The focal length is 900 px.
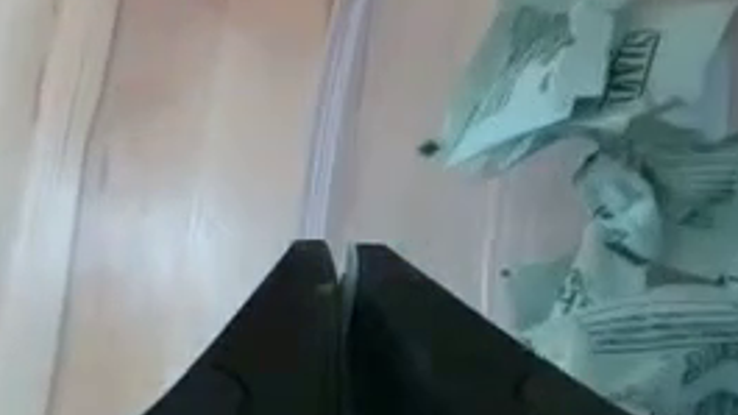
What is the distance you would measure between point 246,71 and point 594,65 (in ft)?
0.399

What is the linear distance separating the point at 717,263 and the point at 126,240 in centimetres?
17.1

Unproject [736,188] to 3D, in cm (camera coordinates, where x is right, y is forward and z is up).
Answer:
(6.1, 16.0, 0.4)

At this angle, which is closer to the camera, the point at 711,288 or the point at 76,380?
the point at 711,288

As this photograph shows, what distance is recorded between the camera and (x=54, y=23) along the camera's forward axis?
0.315 m

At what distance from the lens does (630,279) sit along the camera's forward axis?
5.80 inches

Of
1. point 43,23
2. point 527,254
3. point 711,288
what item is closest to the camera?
point 711,288

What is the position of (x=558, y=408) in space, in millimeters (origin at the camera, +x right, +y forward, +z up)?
(14, 70, -15)

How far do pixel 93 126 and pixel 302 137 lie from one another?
9.2 cm

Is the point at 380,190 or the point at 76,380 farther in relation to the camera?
the point at 76,380

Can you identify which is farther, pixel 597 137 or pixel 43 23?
pixel 43 23

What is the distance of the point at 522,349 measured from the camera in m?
0.081

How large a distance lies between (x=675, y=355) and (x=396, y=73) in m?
0.105

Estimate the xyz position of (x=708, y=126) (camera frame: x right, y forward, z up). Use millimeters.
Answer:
(58, 162, 14)

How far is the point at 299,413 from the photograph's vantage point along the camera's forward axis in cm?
6.7

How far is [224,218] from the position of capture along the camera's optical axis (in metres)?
0.246

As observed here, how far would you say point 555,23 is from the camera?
0.160m

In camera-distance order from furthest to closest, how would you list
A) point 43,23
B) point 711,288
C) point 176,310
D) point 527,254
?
point 43,23 → point 176,310 → point 527,254 → point 711,288

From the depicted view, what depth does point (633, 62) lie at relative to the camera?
152 millimetres

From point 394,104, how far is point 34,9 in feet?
0.578

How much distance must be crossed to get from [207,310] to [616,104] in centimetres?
13.3

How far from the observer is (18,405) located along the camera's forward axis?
0.285 metres

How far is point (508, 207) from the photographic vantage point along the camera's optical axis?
0.646 feet
